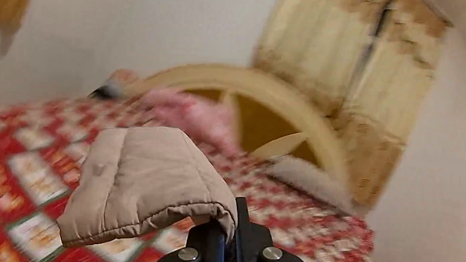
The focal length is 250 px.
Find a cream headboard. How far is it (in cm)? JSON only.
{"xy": [277, 121], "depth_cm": 170.8}
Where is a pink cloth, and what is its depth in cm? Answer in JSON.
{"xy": [208, 123], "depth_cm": 130.6}
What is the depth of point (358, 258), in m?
0.838
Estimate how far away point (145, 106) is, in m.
1.318
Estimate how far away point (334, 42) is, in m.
1.627
